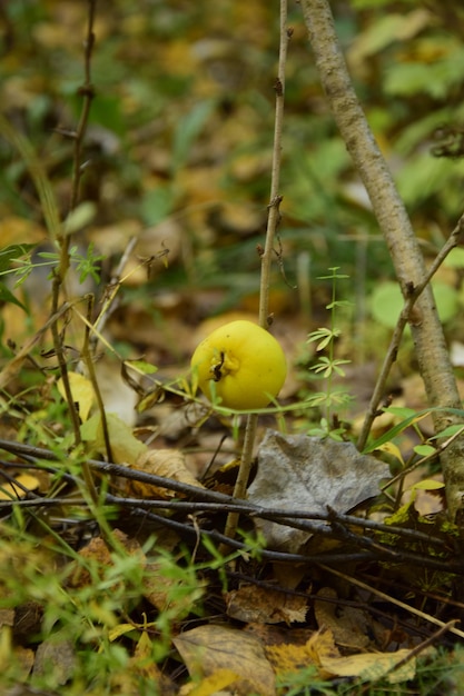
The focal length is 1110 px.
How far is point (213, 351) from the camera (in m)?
0.554
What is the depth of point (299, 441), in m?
0.613
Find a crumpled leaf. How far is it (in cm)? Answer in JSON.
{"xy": [309, 481], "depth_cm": 60.1}
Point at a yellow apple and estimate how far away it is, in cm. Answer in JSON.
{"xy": [239, 366], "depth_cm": 55.0}
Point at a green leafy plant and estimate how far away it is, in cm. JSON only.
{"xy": [328, 365], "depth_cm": 57.7}
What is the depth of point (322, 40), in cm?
62.7
